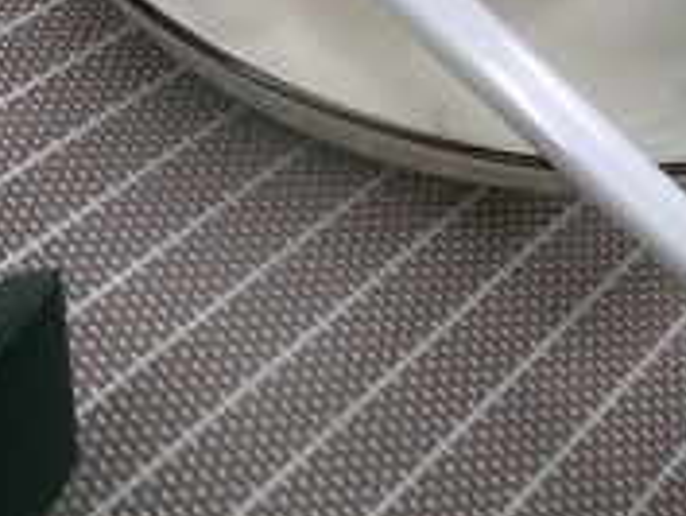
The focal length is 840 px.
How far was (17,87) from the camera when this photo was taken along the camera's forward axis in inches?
5.49

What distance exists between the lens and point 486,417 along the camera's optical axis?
0.417ft

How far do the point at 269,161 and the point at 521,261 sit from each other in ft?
0.148

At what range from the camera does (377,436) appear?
0.123m

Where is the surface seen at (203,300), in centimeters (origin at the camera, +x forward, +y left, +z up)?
(12.8, 2.1, -0.7)

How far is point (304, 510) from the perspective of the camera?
11.7cm

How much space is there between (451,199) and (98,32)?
0.226 feet

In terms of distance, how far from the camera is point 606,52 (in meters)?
0.154

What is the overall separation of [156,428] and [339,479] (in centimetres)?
2.7

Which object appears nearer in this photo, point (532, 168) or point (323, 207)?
point (532, 168)

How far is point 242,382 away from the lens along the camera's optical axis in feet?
0.404

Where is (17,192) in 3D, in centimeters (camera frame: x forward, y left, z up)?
(13.1, 5.2, 1.0)

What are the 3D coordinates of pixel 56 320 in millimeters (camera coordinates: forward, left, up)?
(87, 30, -6)

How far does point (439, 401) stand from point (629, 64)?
0.237 ft

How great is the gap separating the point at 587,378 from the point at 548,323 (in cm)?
1.0

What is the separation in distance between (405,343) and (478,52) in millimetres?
50

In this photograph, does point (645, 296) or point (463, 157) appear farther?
point (645, 296)

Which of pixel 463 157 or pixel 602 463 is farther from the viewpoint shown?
pixel 602 463

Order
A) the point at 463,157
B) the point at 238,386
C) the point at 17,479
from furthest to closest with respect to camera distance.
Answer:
1. the point at 238,386
2. the point at 463,157
3. the point at 17,479

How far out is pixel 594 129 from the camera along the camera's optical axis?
0.318ft

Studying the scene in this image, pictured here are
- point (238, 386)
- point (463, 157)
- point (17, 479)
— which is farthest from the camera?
point (238, 386)

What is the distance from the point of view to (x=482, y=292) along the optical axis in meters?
0.137

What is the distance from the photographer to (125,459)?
115 mm
